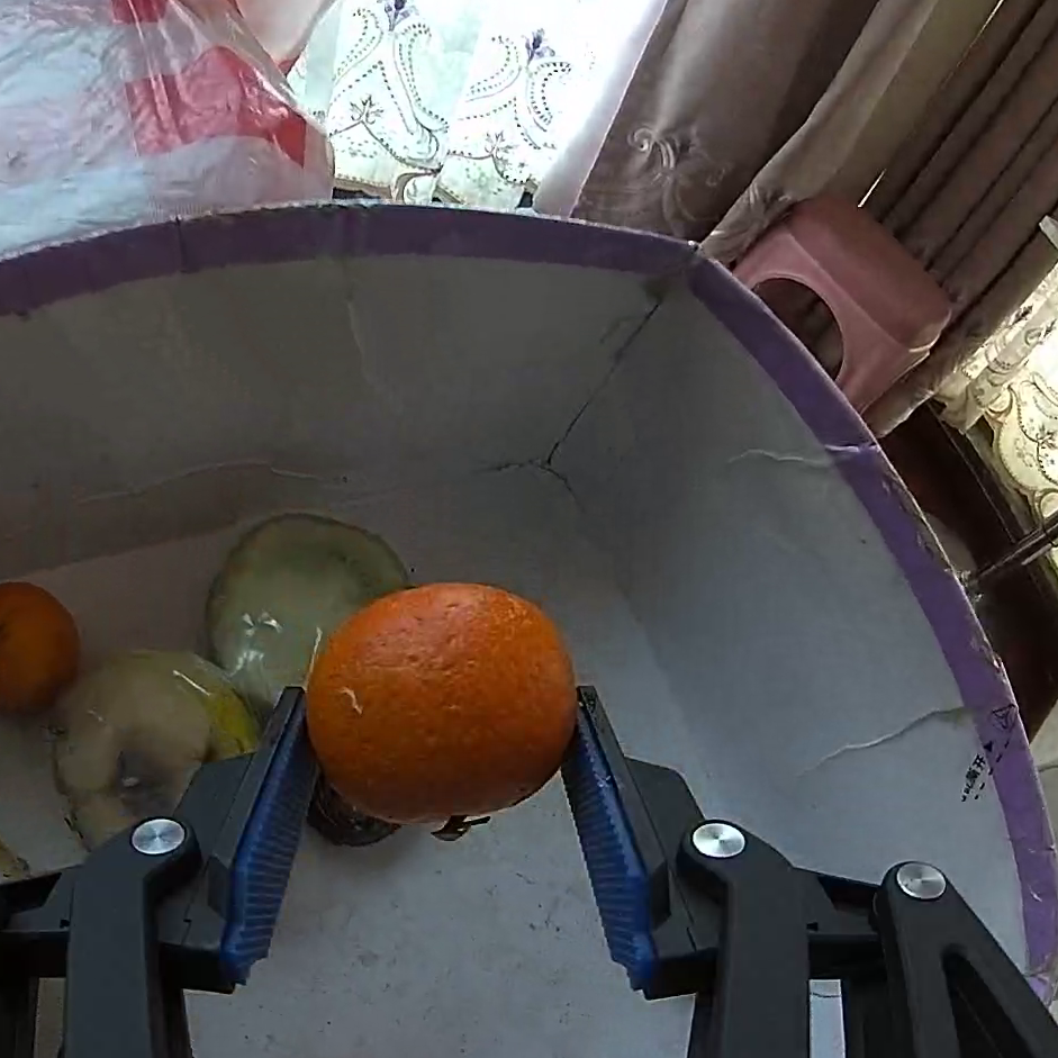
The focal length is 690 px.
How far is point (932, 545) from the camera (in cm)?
14.9
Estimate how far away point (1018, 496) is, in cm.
119.4
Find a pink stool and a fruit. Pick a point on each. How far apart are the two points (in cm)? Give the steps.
Pink stool: at (887, 306), depth ≈ 75.6 cm
Fruit: at (437, 702), depth ≈ 9.4 cm
Offset across the image ≈ 69.0 cm
Depth offset = 75.6 − 9.4 = 66.2 cm
Straight-line distance = √(offset across the image² + depth offset²) = √(69.0² + 66.2²) = 95.6 cm
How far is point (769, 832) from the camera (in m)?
0.207
